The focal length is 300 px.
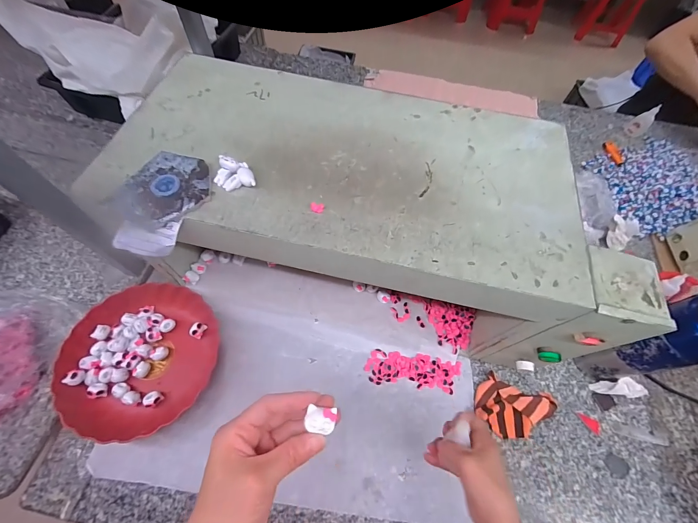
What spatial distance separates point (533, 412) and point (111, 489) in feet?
2.207

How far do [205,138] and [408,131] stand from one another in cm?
26.8

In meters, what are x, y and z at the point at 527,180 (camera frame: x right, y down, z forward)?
(0.229, -0.103, 0.389)

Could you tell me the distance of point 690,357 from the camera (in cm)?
40.5

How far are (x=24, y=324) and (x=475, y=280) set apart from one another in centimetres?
69.2

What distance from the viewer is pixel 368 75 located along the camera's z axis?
0.955 metres

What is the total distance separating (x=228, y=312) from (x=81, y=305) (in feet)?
0.900

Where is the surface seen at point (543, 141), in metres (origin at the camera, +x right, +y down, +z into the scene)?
(0.271, -0.167, 0.425)

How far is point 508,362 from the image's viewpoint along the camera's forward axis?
21.77 inches

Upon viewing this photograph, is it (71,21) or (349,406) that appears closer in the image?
(349,406)

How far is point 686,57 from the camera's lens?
2.838 feet

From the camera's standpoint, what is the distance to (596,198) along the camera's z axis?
0.689 meters

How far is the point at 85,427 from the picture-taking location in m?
0.463

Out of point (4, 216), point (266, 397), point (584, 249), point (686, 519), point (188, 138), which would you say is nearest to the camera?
point (266, 397)

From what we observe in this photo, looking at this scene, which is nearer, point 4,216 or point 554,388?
point 554,388

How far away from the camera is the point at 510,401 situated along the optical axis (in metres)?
0.521

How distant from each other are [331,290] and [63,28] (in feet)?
2.725

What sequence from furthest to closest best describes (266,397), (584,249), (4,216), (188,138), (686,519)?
1. (4,216)
2. (686,519)
3. (188,138)
4. (584,249)
5. (266,397)

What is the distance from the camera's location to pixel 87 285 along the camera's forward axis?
593 mm

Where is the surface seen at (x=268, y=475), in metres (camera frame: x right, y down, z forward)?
(-0.057, 0.150, 0.213)

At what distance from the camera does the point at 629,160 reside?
80.8 centimetres

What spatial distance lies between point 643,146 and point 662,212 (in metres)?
0.279
